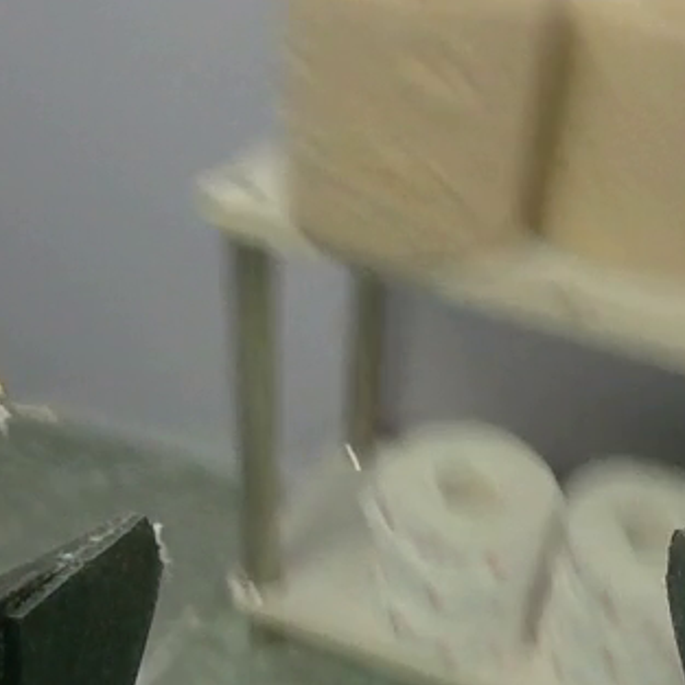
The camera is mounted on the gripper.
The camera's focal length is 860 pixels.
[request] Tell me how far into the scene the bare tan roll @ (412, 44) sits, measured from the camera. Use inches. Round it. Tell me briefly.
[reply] Depth: 13 inches.
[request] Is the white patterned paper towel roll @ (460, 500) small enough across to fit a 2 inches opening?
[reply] no
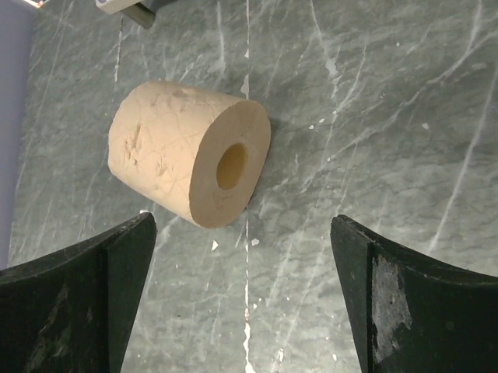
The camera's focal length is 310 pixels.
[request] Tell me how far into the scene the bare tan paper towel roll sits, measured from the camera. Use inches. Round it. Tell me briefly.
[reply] Depth: 9 inches.
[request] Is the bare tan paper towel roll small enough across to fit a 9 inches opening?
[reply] yes
